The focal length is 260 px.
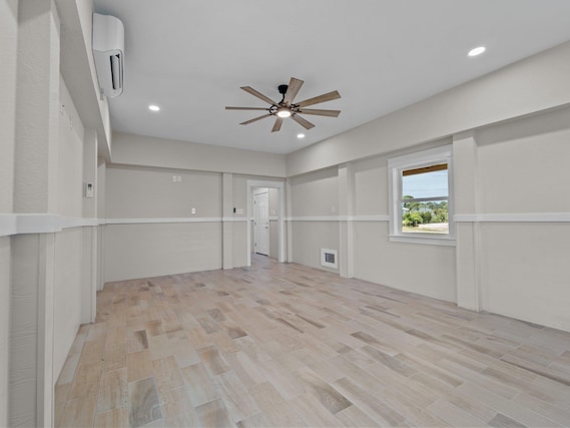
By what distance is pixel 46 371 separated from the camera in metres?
1.00

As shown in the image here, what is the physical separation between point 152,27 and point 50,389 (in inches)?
97.6

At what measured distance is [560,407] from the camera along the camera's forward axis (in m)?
1.61

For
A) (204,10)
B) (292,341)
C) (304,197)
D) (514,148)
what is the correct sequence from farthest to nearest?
(304,197), (514,148), (292,341), (204,10)

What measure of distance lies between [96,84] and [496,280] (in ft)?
14.4

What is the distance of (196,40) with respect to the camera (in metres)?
2.26

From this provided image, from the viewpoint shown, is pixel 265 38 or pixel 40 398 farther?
pixel 265 38

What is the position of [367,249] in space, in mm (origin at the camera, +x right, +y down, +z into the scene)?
(1429, 616, 4661)

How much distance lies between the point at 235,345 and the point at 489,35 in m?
3.44

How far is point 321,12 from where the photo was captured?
2019 mm

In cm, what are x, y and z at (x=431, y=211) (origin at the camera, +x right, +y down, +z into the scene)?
(210, -3, 388)

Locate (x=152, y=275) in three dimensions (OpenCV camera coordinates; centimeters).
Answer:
(-252, 116, 486)

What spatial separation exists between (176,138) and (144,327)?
353cm

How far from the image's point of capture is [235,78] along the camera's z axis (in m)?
2.88

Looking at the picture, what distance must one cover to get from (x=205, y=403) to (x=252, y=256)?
20.1 ft

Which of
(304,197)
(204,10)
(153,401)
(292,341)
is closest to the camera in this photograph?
(153,401)

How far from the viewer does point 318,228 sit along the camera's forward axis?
18.9 feet

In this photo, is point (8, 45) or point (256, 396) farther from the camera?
point (256, 396)

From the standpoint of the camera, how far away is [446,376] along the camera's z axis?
1.87 meters

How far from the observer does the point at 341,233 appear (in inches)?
197

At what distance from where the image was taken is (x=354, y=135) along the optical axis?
180 inches

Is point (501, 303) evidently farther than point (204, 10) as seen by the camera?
Yes

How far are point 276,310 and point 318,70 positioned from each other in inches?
107
